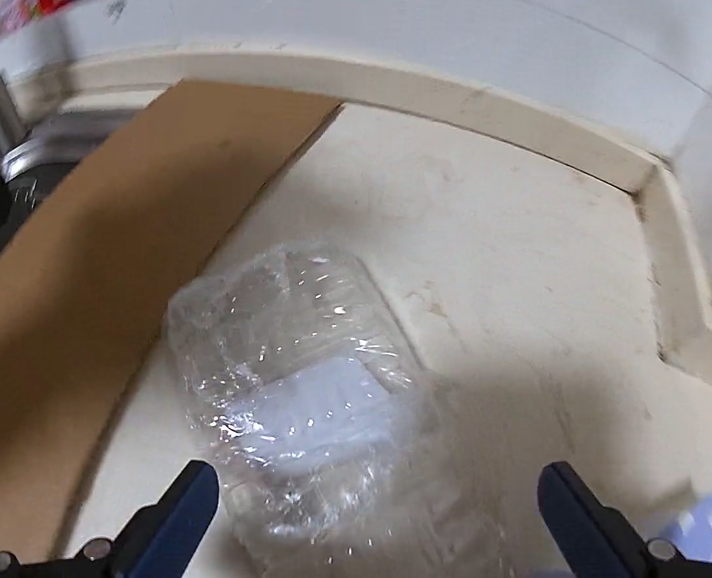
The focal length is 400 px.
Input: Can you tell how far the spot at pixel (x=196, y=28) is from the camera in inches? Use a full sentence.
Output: The depth of the spot at pixel (x=196, y=28) is 12.3 in.
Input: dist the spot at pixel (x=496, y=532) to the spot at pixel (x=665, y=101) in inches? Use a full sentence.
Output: The straight-line distance between the spot at pixel (x=496, y=532) and the spot at pixel (x=665, y=101) is 13.4 in.
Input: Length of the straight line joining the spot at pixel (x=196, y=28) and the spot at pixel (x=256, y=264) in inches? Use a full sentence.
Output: The spot at pixel (x=196, y=28) and the spot at pixel (x=256, y=264) sit about 11.7 in from each other.
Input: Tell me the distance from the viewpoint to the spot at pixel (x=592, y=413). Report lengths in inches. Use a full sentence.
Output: Along the camera's viewing axis, the spot at pixel (x=592, y=413) is 6.5 in out.
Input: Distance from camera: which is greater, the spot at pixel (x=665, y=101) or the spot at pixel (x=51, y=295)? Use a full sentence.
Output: Ranking the spot at pixel (x=665, y=101) and the spot at pixel (x=51, y=295) by depth, the farther comes out as the spot at pixel (x=665, y=101).
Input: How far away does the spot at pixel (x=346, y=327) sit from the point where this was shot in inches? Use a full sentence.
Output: The estimated depth of the spot at pixel (x=346, y=327) from the camera is 7.2 in.
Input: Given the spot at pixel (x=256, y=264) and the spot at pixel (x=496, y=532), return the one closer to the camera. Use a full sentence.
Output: Looking at the spot at pixel (x=256, y=264) and the spot at pixel (x=496, y=532), what sits nearer the lens is the spot at pixel (x=496, y=532).
